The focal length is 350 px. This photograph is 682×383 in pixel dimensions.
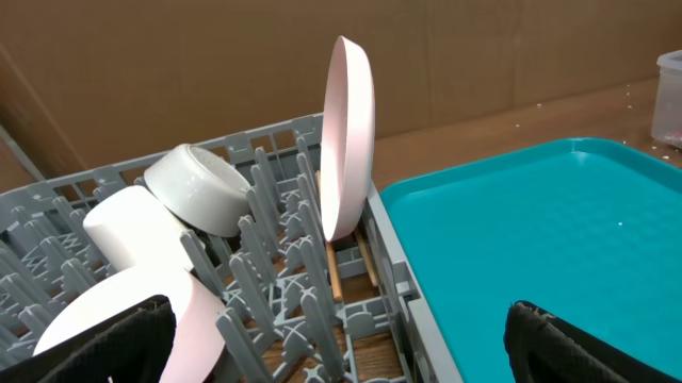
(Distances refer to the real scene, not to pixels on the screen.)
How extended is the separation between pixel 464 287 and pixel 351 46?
0.221m

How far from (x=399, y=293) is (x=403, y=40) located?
45.3cm

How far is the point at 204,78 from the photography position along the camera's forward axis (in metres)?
0.543

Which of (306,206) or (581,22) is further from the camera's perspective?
(581,22)

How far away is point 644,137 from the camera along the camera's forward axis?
44.1 cm

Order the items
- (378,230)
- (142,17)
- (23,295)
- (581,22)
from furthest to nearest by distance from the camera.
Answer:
(581,22) > (142,17) > (23,295) > (378,230)

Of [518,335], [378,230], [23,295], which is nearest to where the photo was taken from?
[518,335]

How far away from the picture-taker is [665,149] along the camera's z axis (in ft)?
1.340

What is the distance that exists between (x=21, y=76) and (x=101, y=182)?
0.749 ft

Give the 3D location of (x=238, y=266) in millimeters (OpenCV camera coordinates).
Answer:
(-78, 56, 260)

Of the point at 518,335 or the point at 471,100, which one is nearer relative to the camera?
the point at 518,335

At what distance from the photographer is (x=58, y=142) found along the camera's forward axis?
0.577 m

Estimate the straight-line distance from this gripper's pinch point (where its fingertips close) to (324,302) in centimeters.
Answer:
18.9

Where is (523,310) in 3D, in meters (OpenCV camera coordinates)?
(0.046, 0.030, 0.088)

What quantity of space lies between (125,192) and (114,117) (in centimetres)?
32.5

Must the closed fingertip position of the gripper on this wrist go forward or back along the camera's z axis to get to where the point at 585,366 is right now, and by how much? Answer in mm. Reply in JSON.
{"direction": "back", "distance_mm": 29}

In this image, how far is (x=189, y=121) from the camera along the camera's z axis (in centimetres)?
57.7

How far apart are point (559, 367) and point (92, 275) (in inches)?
18.64

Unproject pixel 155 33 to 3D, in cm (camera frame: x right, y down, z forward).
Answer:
(-27.4, -23.2, 50.2)

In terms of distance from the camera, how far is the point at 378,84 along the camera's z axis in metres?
0.570

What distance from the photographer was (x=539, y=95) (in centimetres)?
60.1

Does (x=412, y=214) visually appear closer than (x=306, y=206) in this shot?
No

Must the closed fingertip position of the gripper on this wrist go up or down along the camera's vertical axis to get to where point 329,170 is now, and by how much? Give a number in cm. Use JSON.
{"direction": "up", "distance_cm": 5.7}

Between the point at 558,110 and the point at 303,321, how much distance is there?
54.0 cm

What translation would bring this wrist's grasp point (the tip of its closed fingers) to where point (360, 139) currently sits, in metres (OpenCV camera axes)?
(0.014, -0.070, 0.146)

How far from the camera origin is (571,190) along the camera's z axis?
0.376 meters

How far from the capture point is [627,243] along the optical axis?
0.987 feet
